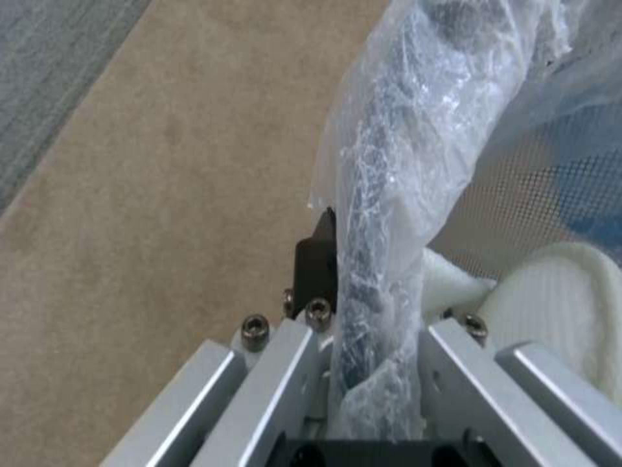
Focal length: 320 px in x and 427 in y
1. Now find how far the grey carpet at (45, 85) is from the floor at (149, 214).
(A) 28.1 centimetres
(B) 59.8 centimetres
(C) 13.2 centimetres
A
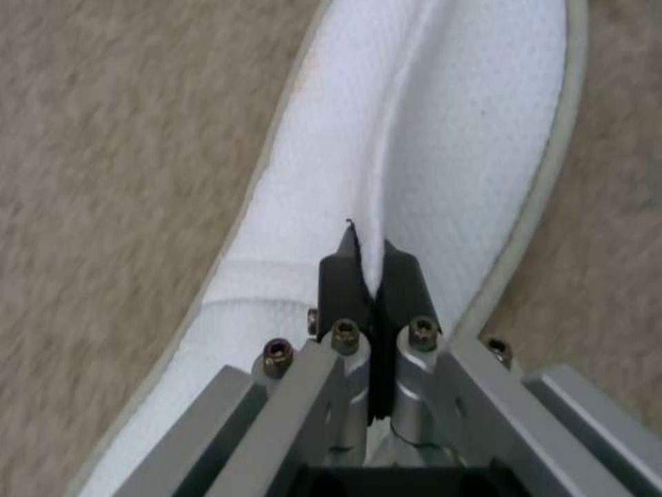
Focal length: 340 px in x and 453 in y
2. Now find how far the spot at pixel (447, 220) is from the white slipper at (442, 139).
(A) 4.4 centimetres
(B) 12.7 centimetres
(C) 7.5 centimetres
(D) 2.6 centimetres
D
